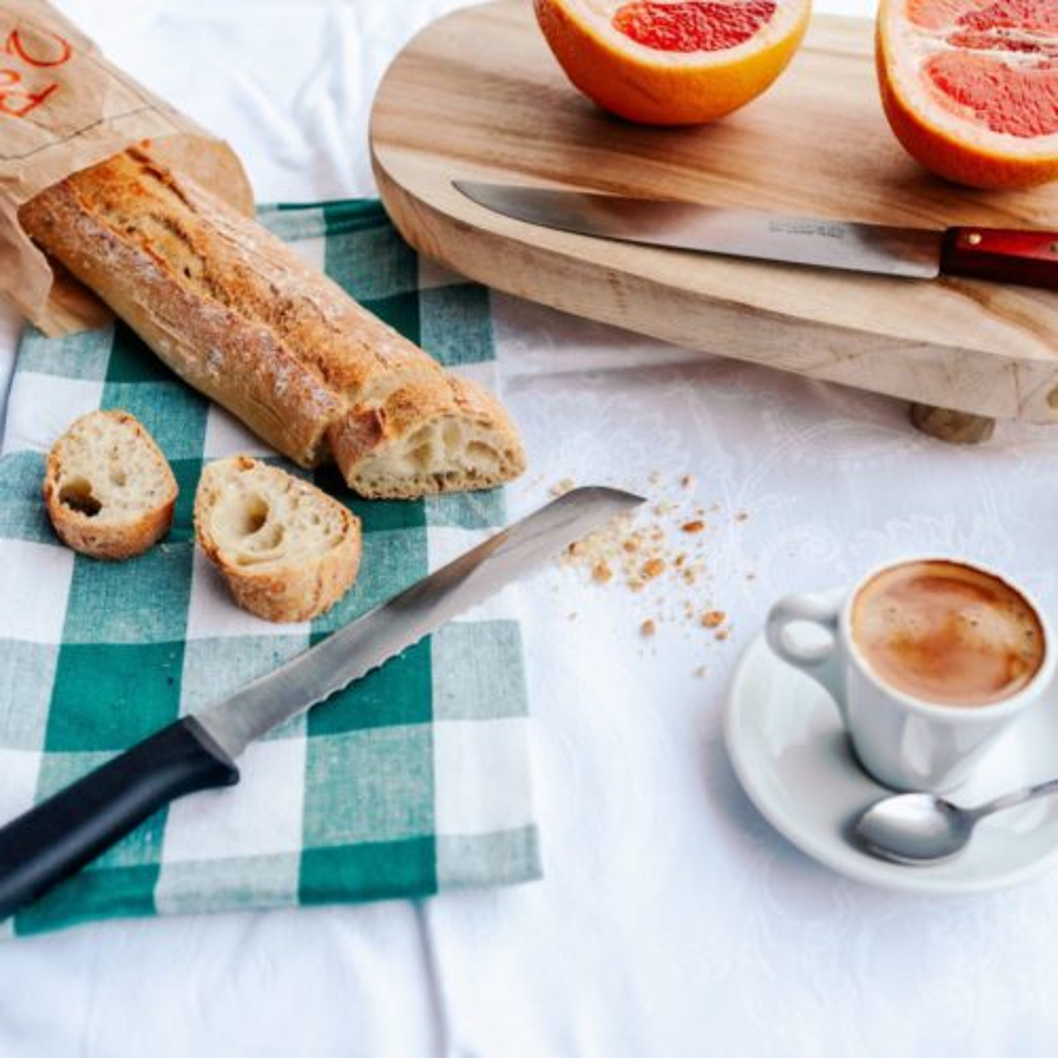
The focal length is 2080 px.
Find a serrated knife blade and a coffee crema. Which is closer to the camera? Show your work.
Serrated knife blade: pixel (407, 618), depth ≈ 67.8 cm
Coffee crema: pixel (946, 633), depth ≈ 60.9 cm
Comparison: 60.9 < 67.8
Closer: coffee crema
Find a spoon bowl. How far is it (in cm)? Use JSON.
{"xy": [915, 828], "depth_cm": 61.0}
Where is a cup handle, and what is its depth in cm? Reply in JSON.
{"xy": [815, 652], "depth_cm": 61.8}
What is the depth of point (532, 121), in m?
0.85
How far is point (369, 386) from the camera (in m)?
0.74
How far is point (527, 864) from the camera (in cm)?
62.4
